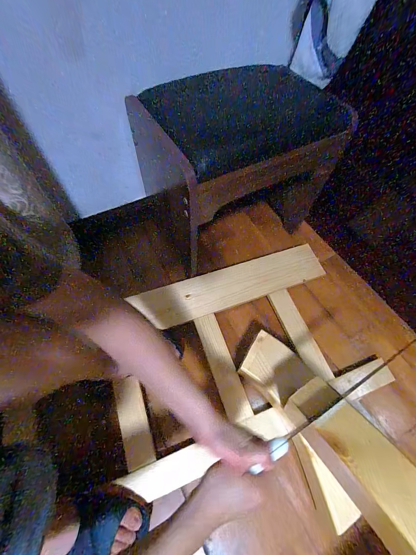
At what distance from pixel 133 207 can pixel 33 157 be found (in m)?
0.185

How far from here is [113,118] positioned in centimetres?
30.0

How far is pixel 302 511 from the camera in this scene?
449mm

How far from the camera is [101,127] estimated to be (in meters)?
0.328

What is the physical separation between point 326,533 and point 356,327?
0.452 meters

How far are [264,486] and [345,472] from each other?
0.715 feet

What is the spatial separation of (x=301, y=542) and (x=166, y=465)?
286 mm

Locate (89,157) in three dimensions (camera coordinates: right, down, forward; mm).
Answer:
(-205, -208, 397)

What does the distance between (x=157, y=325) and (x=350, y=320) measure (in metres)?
0.550

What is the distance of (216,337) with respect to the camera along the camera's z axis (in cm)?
60.1

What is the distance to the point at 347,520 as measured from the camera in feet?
1.294

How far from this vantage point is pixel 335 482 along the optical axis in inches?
16.55

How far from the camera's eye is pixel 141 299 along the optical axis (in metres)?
0.609

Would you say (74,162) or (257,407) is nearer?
(74,162)

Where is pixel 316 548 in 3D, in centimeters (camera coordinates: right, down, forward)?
(19.9, 49.9, 42.2)

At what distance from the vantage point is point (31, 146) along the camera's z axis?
387 millimetres

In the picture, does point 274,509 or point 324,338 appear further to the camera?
point 324,338

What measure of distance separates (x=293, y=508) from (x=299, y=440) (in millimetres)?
130

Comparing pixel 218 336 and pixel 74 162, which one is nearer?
pixel 74 162

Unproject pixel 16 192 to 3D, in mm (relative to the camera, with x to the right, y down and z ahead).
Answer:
(-367, -162, 439)

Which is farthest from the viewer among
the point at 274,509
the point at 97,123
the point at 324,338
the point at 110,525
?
the point at 324,338

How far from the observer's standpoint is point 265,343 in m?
0.520

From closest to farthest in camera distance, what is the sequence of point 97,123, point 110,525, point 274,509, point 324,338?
point 97,123 < point 110,525 < point 274,509 < point 324,338
